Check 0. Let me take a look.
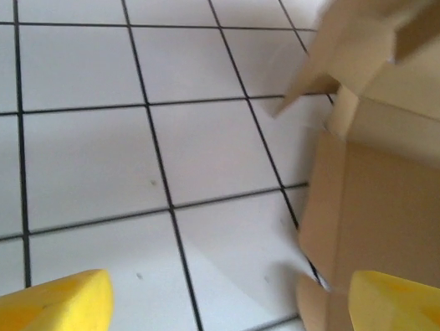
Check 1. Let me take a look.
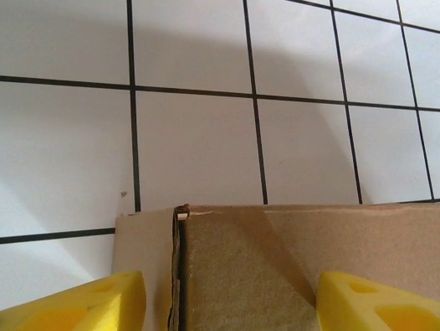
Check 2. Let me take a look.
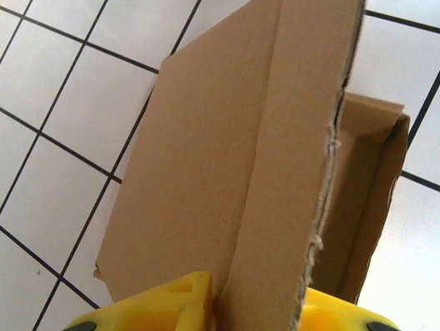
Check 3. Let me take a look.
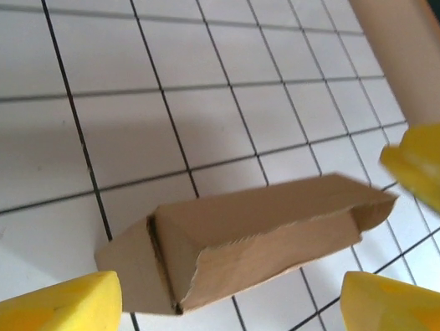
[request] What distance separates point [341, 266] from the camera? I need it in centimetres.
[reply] 42.5 cm
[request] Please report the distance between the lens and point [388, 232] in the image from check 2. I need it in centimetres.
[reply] 21.1 cm
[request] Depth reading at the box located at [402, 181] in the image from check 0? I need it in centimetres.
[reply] 31.7 cm
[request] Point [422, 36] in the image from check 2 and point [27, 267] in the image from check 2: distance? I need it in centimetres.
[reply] 37.4 cm
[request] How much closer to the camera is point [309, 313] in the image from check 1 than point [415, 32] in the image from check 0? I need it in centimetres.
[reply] 13.0 cm
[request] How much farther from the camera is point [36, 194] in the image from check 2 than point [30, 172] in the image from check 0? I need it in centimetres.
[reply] 7.4 cm
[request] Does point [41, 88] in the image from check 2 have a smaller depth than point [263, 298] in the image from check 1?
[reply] No
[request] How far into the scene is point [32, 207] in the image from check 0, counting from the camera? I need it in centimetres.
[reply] 23.1 cm
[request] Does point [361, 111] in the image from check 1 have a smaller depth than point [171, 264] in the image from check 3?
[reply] No
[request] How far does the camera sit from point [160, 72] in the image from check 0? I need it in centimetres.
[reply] 31.8 cm
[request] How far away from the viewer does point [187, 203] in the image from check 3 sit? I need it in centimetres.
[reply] 17.5 cm
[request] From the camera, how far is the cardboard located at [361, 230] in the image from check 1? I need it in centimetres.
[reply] 10.2 cm
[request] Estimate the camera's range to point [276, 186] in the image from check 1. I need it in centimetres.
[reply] 27.1 cm
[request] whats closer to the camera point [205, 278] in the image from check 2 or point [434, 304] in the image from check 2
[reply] Point [205, 278] in the image from check 2
